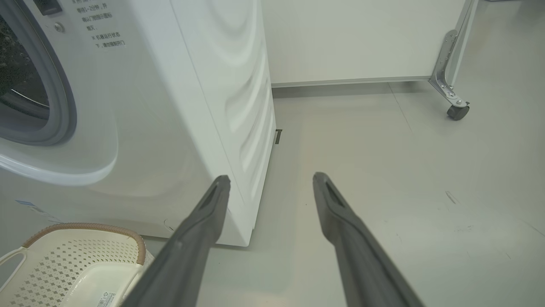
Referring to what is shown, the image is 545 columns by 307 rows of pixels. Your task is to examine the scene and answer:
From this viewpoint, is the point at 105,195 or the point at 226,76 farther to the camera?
the point at 105,195

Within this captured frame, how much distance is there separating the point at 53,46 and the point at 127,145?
4.81 inches

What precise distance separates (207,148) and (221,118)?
0.057 meters

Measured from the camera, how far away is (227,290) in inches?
16.50

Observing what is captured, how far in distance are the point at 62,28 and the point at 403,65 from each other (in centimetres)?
94.7

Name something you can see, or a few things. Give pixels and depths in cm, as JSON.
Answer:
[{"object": "washing machine", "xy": [170, 107], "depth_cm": 20.9}]

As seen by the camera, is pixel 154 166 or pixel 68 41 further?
pixel 154 166

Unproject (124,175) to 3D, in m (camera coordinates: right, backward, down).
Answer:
(-0.220, -0.314, 0.035)

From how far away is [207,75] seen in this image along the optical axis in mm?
261

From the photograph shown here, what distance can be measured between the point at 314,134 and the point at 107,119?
60.8cm

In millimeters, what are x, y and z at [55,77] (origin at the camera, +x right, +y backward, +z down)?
(-242, -225, -84)

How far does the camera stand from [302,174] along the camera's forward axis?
0.618 meters

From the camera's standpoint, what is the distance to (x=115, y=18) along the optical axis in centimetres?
15.6

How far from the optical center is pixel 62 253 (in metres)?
0.437

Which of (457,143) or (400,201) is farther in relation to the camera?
(457,143)

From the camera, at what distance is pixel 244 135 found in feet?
1.314

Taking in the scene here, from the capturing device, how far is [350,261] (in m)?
0.070

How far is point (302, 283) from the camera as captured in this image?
1.348 ft
